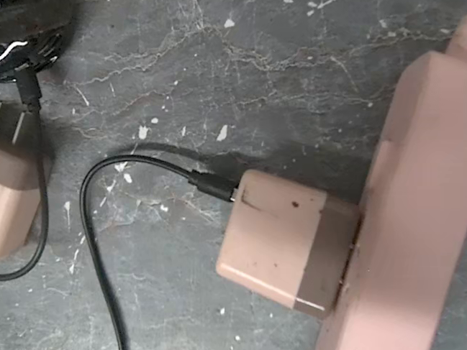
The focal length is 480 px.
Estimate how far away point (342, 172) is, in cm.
20.1
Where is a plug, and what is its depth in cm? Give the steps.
Location: (293, 228)
Endpoints: (269, 298), (303, 185)
Size in pixels = √((303 − 269)² + (298 − 185)²) = 118 px
Physical size ≈ 4.1 cm
Distance = focal length × physical size / size in pixels = 480 × 4.1 / 118 = 16.7 cm
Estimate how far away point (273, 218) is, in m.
0.18
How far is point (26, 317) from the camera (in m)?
0.23
